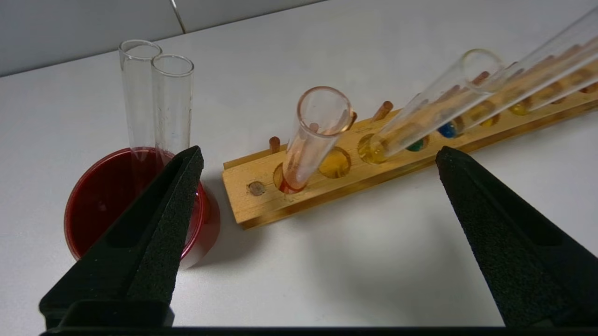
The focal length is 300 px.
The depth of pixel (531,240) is 0.07 m.
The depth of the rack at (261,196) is 0.19 m.
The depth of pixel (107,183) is 0.20 m.
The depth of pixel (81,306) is 0.06 m.
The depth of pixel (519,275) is 0.08 m.
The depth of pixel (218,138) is 0.29 m.
